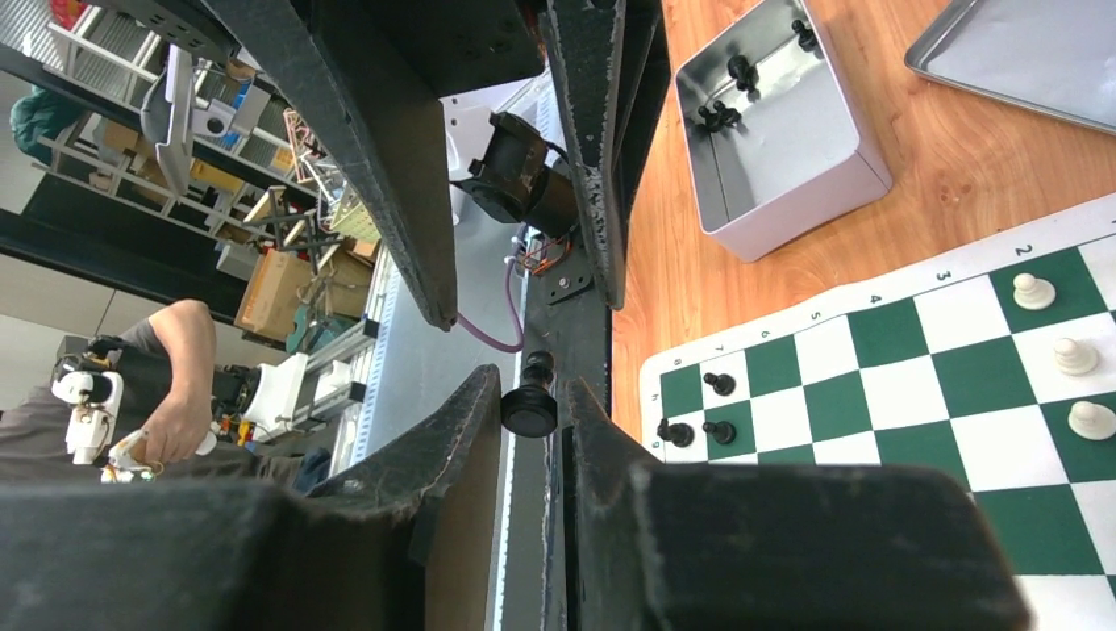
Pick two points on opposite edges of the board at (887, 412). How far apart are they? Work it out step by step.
True size: about 25.3 cm
Opposite edges: (641, 412), (1067, 412)
Size in pixels = 1067 - 641 = 426 px
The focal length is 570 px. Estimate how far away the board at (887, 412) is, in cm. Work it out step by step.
Depth = focal length * true size / size in pixels = 570 * 25.3 / 426 = 33.9 cm
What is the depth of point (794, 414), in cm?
35.6
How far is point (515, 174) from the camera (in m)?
0.522
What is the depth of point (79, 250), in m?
3.648
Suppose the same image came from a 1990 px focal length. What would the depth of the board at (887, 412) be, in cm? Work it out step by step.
Depth = focal length * true size / size in pixels = 1990 * 25.3 / 426 = 118.2 cm
